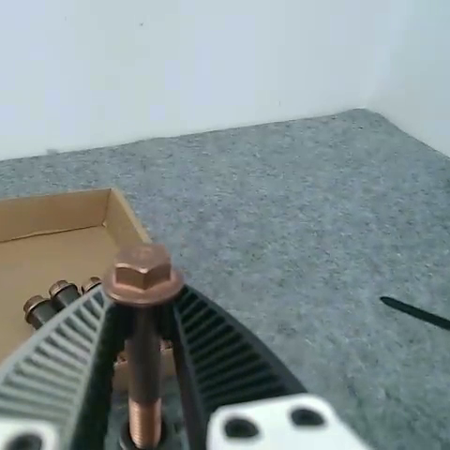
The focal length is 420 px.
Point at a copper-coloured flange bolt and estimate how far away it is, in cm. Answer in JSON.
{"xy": [39, 311], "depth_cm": 26.0}
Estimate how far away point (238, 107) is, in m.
0.540
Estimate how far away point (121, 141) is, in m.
0.472
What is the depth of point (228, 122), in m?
0.545
